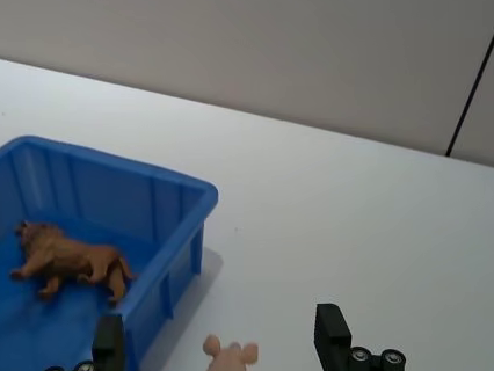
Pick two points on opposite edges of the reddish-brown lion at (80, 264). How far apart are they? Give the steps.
True span ≈ 7.4 cm
Edges: (25, 258), (131, 270)
Span in the image = √((131 − 25)² + (270 − 258)²) = 107 px
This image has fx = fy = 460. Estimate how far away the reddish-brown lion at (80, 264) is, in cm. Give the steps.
Distance = focal length × true span / span in the image = 460 × 7.4 / 107 = 31.8 cm
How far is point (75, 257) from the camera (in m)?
0.33
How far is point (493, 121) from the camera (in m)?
0.47
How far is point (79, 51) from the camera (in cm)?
63.4
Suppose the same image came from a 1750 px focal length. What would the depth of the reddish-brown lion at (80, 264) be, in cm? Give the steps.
Distance = focal length × true span / span in the image = 1750 × 7.4 / 107 = 121.0 cm
